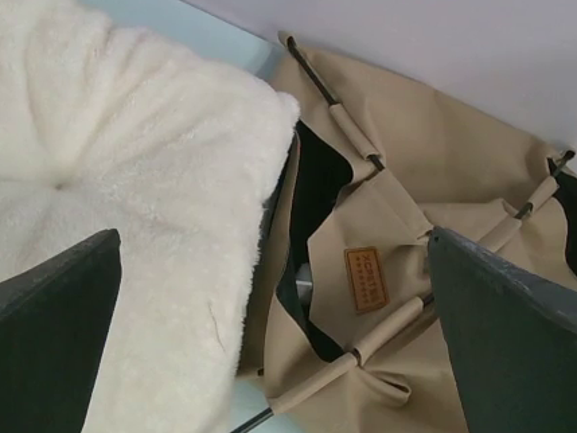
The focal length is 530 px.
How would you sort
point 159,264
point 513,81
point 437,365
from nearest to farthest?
point 159,264 < point 437,365 < point 513,81

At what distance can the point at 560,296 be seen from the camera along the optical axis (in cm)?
9.7

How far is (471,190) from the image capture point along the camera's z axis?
622 millimetres

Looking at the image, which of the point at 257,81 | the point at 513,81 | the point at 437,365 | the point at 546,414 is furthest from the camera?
the point at 513,81

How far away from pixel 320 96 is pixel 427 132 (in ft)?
0.474

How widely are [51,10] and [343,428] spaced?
386 mm

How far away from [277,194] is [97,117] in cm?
19.2

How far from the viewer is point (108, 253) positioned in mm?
139

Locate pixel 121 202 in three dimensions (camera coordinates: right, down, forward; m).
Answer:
(-0.123, -0.011, 0.385)

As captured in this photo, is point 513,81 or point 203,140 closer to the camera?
point 203,140

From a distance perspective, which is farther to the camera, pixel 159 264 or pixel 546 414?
pixel 159 264

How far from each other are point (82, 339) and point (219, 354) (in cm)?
25.1

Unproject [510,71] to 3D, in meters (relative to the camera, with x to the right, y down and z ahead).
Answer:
(0.253, -0.165, 0.590)

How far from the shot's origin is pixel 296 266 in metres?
0.499

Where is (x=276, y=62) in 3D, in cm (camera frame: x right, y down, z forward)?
(-1.4, -18.2, 61.0)

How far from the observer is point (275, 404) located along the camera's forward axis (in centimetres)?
36.4

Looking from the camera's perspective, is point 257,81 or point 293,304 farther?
point 257,81

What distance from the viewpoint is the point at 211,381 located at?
14.08 inches

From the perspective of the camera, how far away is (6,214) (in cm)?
33.2

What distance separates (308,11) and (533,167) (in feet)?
1.079

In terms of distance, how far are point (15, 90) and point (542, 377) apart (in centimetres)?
39.8

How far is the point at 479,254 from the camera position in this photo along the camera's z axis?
4.75 inches

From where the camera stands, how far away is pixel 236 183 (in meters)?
0.416
